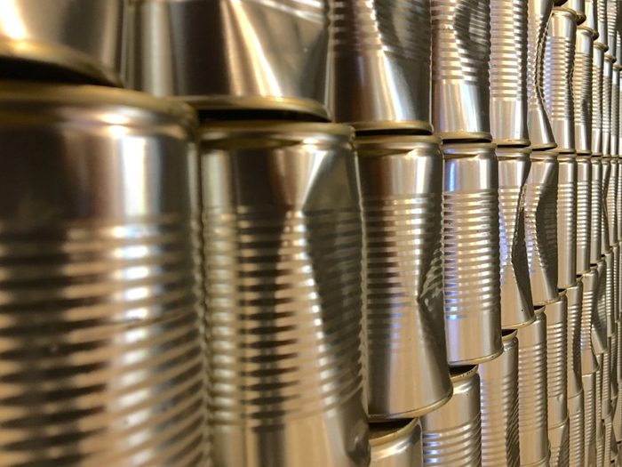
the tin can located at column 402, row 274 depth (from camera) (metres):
0.378
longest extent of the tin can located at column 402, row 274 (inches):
4.3
